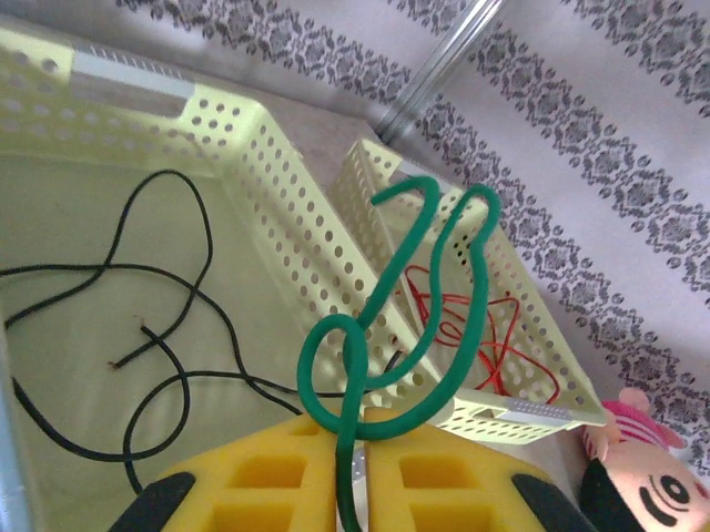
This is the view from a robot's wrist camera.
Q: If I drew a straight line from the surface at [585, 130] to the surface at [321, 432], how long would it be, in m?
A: 0.641 m
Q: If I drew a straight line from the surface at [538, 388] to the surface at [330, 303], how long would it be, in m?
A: 0.240 m
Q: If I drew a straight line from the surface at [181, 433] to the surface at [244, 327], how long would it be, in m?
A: 0.087 m
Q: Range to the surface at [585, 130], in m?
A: 0.585 m
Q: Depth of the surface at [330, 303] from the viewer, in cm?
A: 31.8 cm
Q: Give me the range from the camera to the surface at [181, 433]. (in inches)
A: 9.3 in
